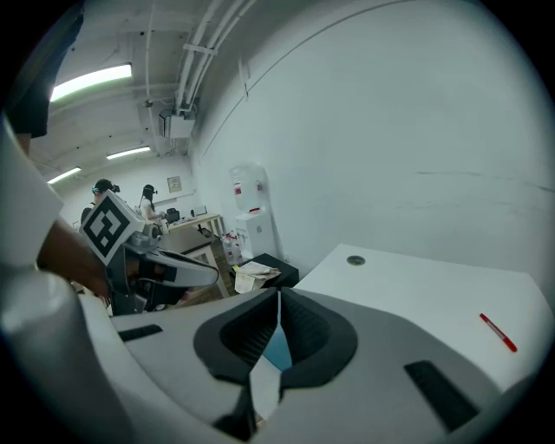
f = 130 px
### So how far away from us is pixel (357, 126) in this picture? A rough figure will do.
54 cm, roughly.

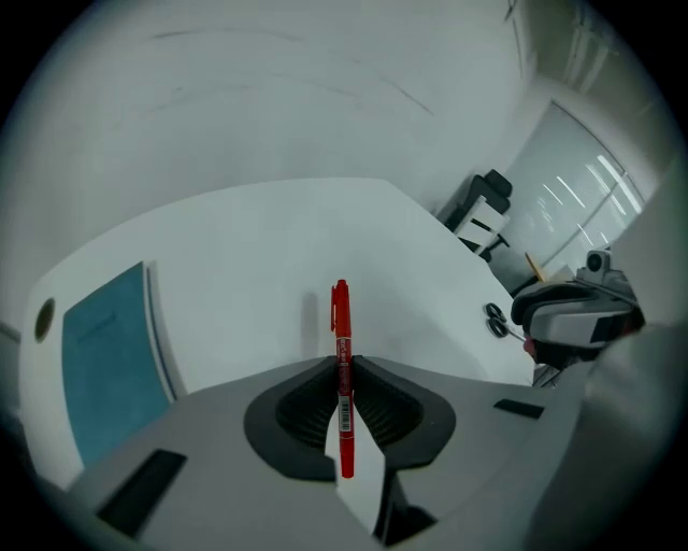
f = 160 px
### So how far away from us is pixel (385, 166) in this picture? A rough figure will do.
67 cm, roughly.

